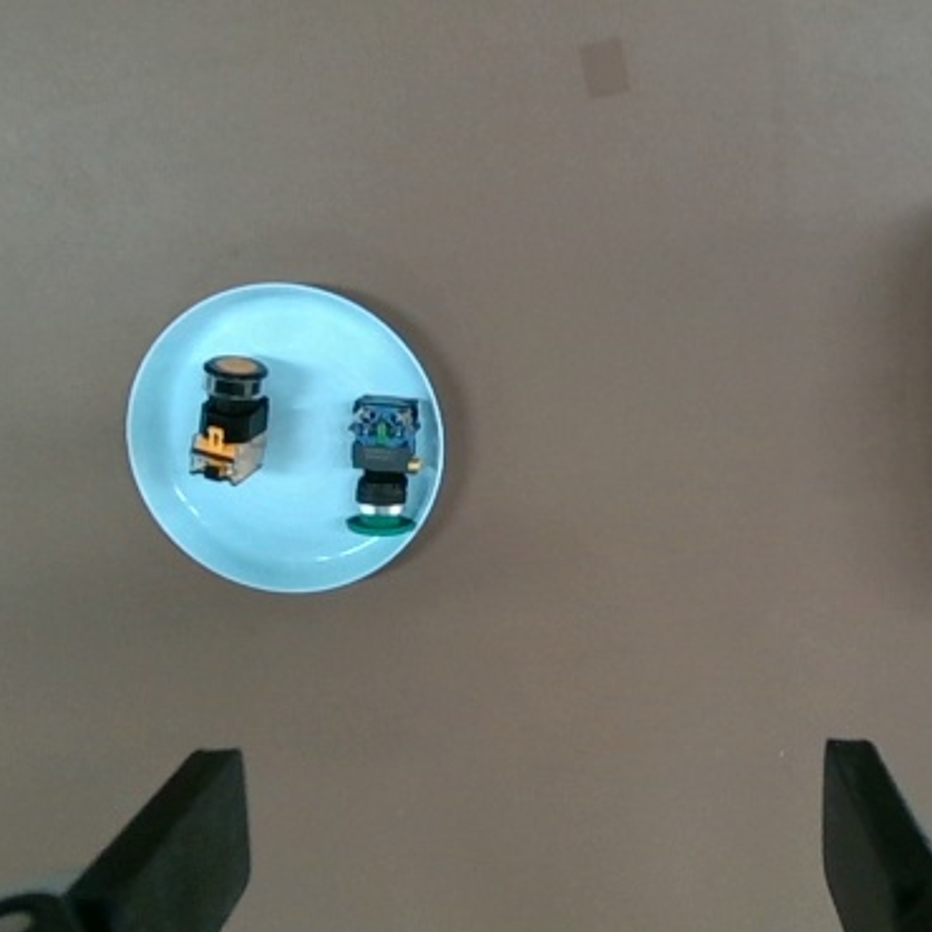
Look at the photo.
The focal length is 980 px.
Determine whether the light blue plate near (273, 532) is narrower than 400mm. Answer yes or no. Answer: Yes.
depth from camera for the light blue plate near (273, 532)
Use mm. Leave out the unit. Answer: 592
